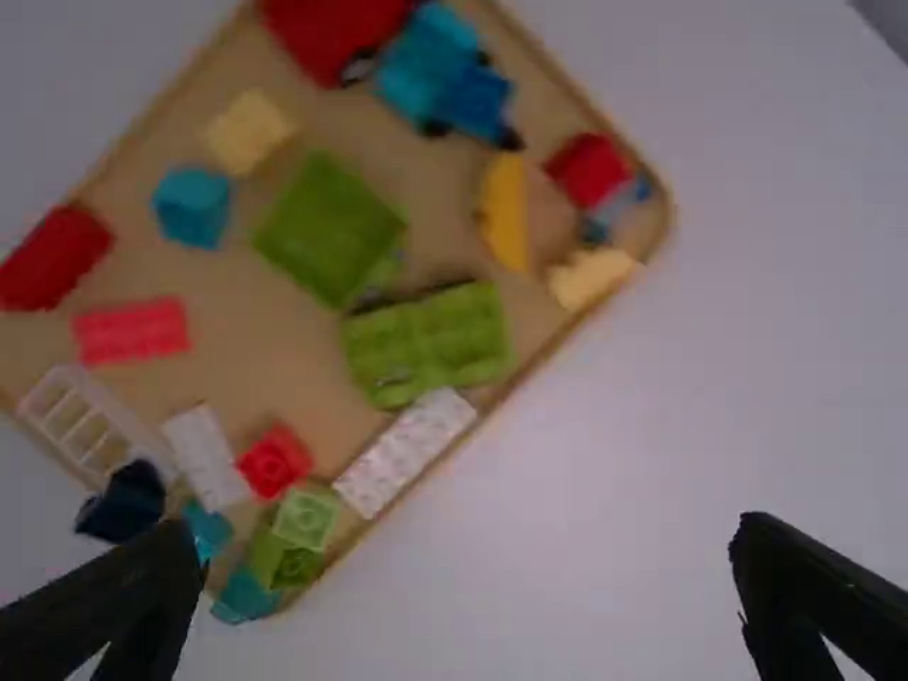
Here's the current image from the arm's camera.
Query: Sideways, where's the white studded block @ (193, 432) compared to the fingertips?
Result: 168 millimetres to the left
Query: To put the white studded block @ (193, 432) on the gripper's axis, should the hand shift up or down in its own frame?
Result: down
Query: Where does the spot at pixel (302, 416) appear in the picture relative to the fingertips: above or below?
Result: above
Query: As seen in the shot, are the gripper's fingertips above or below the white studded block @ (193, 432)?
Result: below
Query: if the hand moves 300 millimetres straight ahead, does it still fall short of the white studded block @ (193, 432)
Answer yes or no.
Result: no
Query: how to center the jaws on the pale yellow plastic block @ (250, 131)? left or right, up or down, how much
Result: 121 millimetres to the left, then 45 millimetres up
